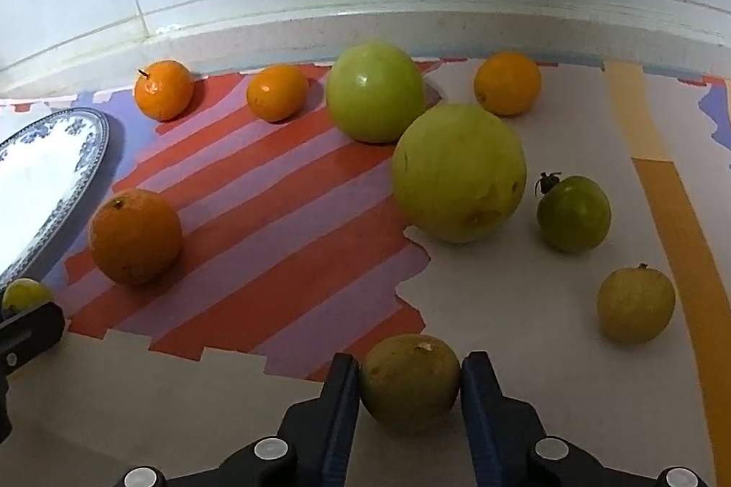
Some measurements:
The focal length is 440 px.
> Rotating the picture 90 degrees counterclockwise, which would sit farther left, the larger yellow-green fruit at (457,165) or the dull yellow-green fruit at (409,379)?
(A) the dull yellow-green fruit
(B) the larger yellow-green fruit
(B)
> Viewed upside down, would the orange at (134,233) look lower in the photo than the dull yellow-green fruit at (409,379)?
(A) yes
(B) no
(A)
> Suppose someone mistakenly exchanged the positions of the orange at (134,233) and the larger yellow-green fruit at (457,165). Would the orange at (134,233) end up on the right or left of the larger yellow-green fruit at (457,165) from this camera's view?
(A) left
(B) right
(B)
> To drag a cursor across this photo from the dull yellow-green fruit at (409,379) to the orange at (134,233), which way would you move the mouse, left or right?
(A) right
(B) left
(B)
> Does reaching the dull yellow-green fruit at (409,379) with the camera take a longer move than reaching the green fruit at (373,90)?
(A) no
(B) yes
(A)
